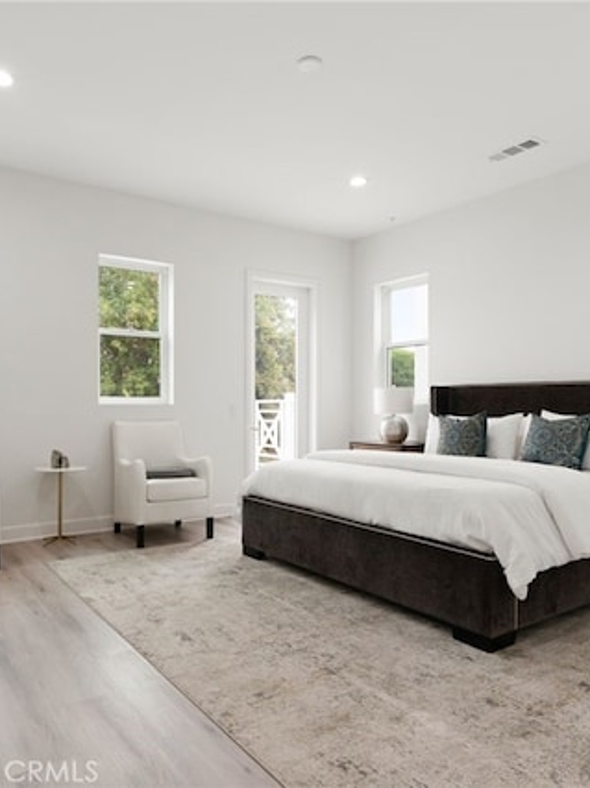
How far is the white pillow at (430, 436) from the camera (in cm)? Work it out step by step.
Endpoints: (434, 415), (430, 454)
Real size ≈ 32.2 cm
Apparent size = √((434 − 430)² + (454 − 415)²) = 39 px
Focal length ≈ 620 px
Distance from the camera = focal length × real size / apparent size = 620 × 32.2 / 39 = 511.9 cm
